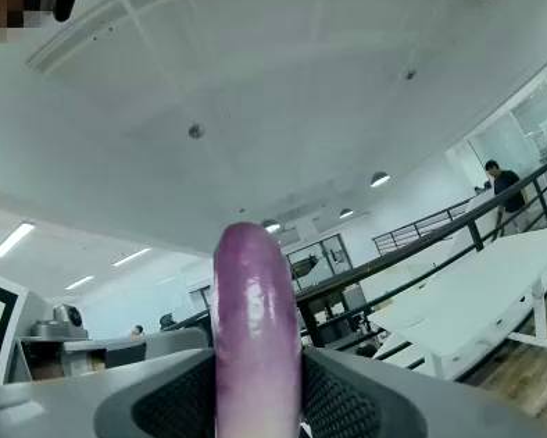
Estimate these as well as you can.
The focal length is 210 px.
<question>In terms of distance from the camera, by what margin does pixel 389,278 exceed pixel 393,257?
A) 7.5 meters
B) 4.5 meters</question>
<answer>A</answer>
<question>I want to know how far pixel 322,66 is from pixel 419,320.
A) 2.2 meters
B) 3.5 meters
C) 1.4 meters
D) 0.9 meters</question>
<answer>B</answer>
<question>Compare pixel 322,66 with pixel 419,320: which one is closer to the camera?
A) pixel 322,66
B) pixel 419,320</question>
<answer>B</answer>
<question>Am I right that pixel 308,317 is closer to the camera than pixel 325,60, or not?
A) No
B) Yes</question>
<answer>B</answer>
<question>Depth estimate for pixel 378,289, please.
A) 8.7 meters
B) 18.7 meters
C) 12.7 meters</question>
<answer>A</answer>
